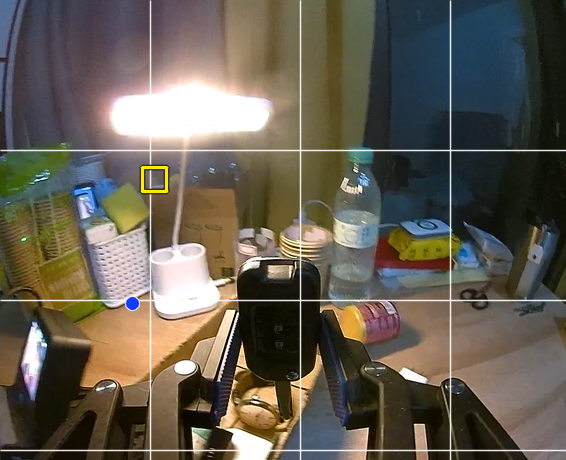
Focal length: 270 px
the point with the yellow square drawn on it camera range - 472 mm.
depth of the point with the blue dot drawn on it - 380 mm.
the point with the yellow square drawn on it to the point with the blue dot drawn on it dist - 234 mm.
